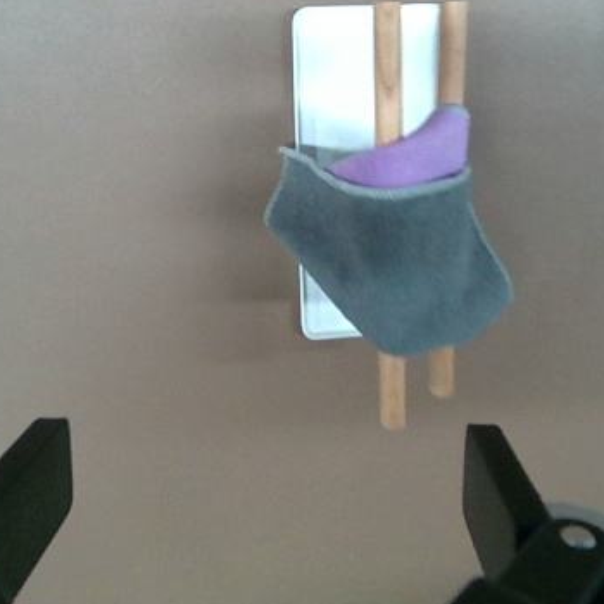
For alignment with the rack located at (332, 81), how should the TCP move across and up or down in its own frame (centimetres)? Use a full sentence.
The sideways and vertical offset from the gripper's axis to the rack located at (332, 81) is 2.3 cm right and 12.4 cm up.
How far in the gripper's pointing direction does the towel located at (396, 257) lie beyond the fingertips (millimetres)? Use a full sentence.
Only counting the approach direction, the towel located at (396, 257) is forward of the fingertip plane by 197 mm.
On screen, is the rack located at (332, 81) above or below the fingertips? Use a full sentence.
In the photo, the rack located at (332, 81) is above the fingertips.
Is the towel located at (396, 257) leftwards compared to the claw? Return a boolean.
False
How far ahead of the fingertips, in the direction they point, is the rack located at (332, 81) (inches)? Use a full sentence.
The axial distance from the jaws to the rack located at (332, 81) is 12.3 in.
